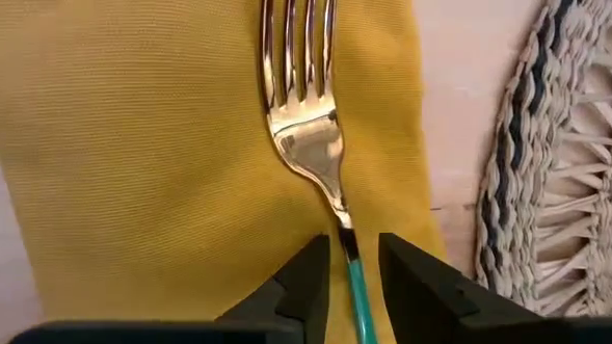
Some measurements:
I need to move sideways to line up with the yellow napkin located at <126, 156>, and the move is 6.4 centimetres left.
The end effector points straight at the fork located at <306, 135> after shifting 1.6 centimetres left and 3.6 centimetres up.
Measured along the approach axis, the fingertips are short of the fork located at <306, 135> by 0.8 centimetres.
